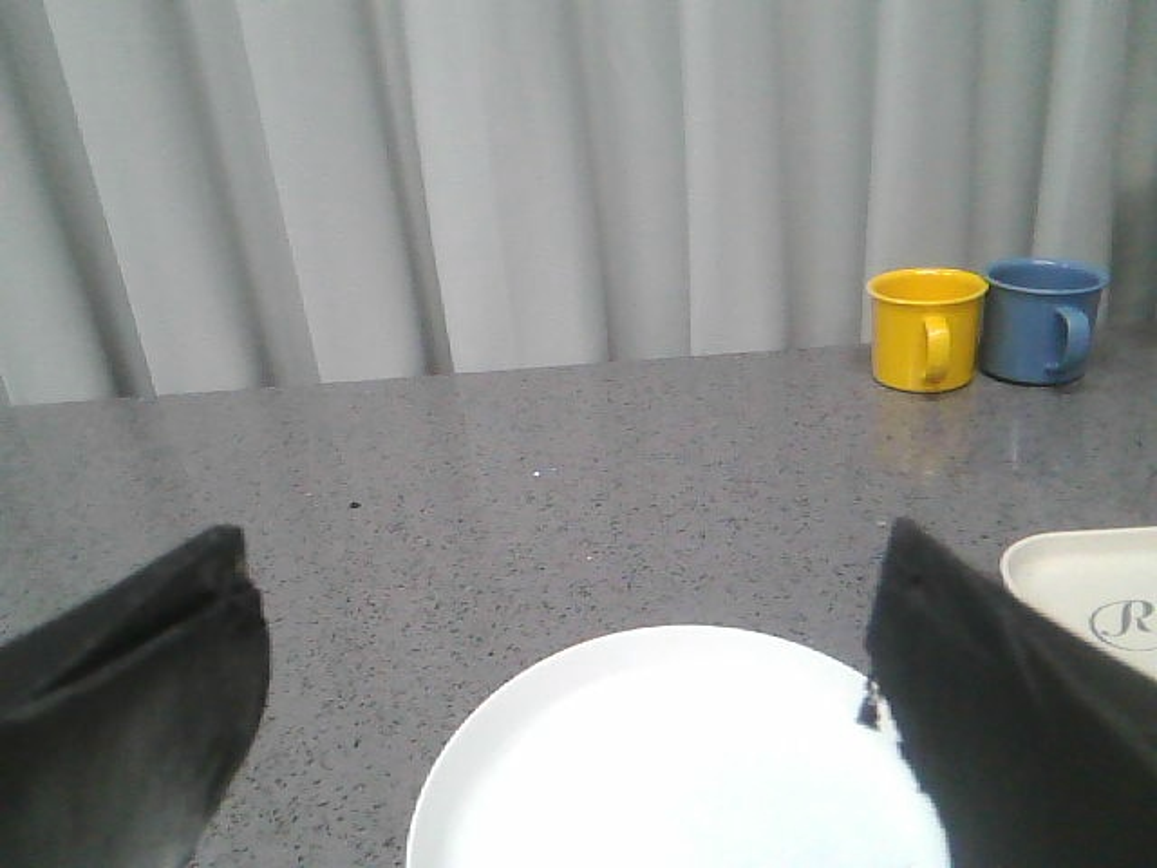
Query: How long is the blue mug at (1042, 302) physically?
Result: 0.092 m
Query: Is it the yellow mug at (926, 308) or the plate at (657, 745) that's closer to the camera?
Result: the plate
